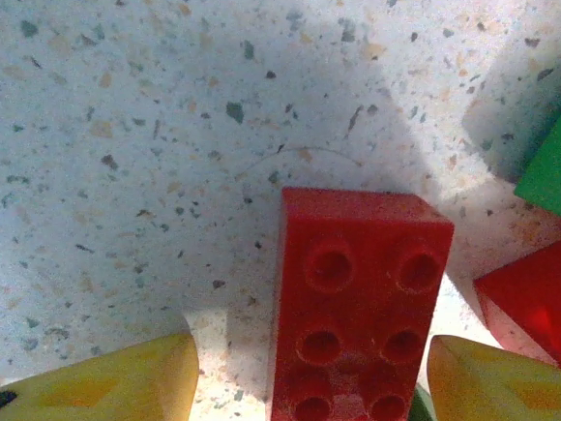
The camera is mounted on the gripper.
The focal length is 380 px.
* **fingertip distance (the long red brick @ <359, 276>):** 33 mm
